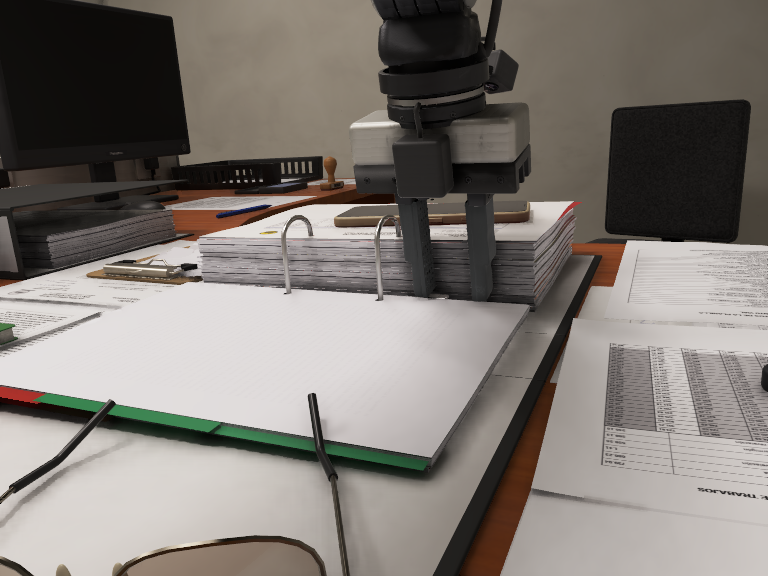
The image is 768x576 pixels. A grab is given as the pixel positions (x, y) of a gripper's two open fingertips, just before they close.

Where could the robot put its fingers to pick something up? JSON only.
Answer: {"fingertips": [[285, 428], [345, 419]]}

